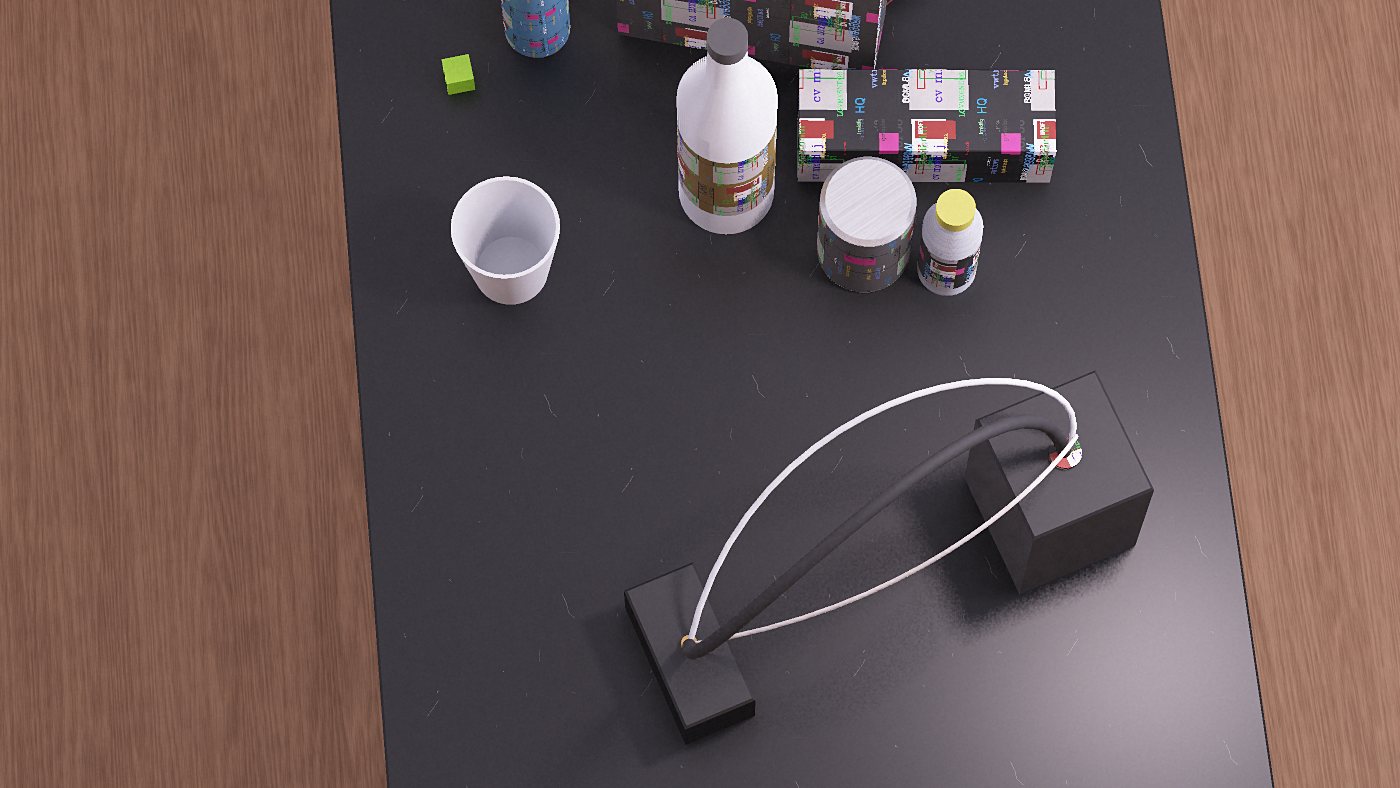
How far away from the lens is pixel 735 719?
3.096m

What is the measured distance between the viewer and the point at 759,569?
10.336ft

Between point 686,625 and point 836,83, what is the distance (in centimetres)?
45.2

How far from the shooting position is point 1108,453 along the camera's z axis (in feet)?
9.925

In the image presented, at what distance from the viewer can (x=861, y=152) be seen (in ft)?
10.479

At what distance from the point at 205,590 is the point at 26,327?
31.8 centimetres

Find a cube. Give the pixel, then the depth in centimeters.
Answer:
(458, 74), 326.0 centimeters

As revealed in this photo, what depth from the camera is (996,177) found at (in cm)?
324.2

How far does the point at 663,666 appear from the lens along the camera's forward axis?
10.081ft

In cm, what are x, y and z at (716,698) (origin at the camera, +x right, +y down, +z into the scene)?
(1.2, 22.8, 306.5)

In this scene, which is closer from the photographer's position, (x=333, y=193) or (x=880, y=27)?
(x=880, y=27)

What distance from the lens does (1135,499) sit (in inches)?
118.92

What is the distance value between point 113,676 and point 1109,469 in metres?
1.166

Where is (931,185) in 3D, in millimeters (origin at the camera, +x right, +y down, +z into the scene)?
(184, -166, 3252)

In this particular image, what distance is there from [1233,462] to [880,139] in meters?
0.802

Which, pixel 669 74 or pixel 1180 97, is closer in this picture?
pixel 669 74

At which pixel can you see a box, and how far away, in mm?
(929, 123), 3198 mm

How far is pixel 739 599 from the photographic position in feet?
10.311

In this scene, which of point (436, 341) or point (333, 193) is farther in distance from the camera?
point (333, 193)
